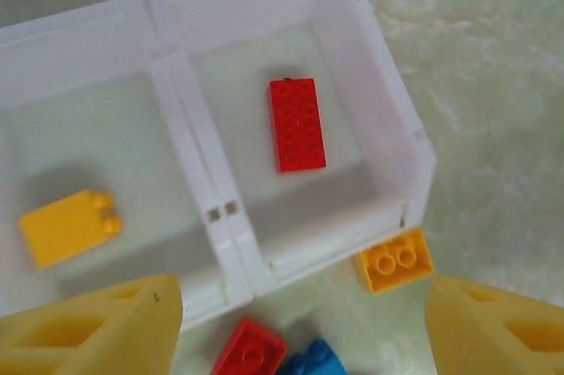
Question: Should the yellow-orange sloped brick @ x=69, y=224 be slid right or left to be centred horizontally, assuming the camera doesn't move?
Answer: right

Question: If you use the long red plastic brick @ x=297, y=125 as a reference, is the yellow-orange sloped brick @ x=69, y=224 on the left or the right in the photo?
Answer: left

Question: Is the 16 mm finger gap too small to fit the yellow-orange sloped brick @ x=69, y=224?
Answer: yes

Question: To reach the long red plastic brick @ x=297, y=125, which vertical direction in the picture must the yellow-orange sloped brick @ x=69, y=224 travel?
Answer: up

